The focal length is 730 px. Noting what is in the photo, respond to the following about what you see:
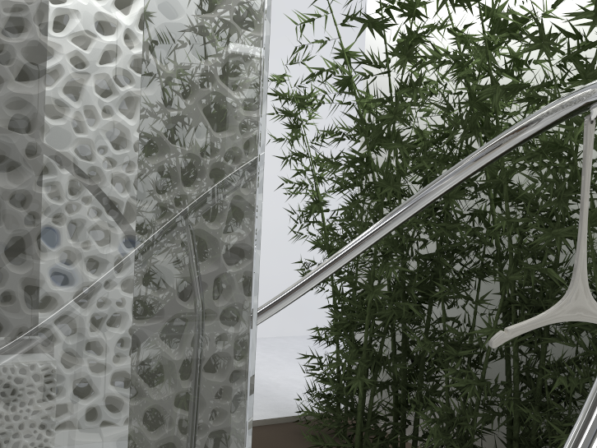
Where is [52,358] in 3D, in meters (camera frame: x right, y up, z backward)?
(-0.49, -0.27, -1.42)

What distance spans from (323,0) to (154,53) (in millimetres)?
9000

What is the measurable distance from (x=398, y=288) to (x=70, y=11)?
3243 mm

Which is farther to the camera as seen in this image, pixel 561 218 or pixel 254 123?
pixel 561 218

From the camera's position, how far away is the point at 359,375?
4.06m

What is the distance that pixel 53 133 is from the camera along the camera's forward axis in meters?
1.41

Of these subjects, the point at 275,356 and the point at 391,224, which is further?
the point at 275,356

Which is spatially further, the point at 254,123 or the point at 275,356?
the point at 275,356

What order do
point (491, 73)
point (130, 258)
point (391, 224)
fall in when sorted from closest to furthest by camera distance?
point (130, 258) → point (391, 224) → point (491, 73)

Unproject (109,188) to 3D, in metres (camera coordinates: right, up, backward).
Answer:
(-0.39, 0.07, -1.47)

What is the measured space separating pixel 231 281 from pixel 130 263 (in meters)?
0.24

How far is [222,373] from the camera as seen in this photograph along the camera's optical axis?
1628mm

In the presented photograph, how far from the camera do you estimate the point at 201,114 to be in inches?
62.2

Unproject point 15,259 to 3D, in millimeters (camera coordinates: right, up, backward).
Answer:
(-545, -68, -1377)

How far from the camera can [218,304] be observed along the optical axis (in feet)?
5.31

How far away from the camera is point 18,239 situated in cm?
138

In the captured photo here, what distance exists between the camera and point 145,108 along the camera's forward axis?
1513 mm

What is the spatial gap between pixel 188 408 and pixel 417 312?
8.64 feet

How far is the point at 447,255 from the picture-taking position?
14.2ft

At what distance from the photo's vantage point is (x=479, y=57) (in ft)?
14.8

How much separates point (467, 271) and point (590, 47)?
1.41 meters

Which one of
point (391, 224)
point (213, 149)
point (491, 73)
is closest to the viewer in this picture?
point (213, 149)

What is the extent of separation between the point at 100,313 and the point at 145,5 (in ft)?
2.10
